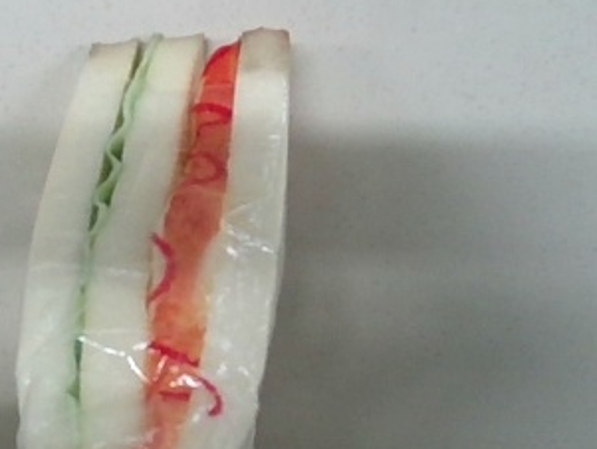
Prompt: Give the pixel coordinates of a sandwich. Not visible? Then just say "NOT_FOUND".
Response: (157, 306)

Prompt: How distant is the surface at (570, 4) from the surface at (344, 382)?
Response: 11.2 centimetres

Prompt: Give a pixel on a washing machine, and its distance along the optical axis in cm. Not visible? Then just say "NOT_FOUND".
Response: NOT_FOUND

